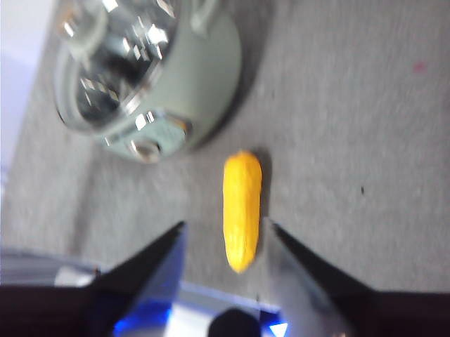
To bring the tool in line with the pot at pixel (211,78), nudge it left.
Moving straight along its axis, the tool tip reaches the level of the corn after 0.198 m.
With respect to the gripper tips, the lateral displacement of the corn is 0.014 m to the right.
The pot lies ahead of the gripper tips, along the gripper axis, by 0.271 m.
